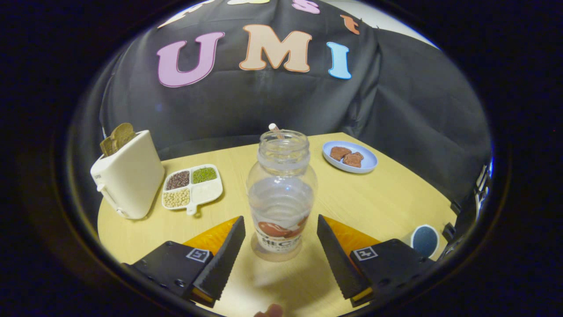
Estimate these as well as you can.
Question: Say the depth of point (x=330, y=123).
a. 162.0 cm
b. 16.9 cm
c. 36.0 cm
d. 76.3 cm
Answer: d. 76.3 cm

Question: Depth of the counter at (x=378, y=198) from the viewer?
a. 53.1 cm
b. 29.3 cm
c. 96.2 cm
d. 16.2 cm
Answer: b. 29.3 cm

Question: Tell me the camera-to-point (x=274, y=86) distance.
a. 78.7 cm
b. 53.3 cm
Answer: b. 53.3 cm

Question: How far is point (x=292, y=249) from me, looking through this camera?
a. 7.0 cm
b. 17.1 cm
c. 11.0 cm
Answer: b. 17.1 cm

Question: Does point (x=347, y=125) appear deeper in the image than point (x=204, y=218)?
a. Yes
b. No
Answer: a. Yes

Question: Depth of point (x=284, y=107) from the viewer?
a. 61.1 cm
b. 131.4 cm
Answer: a. 61.1 cm

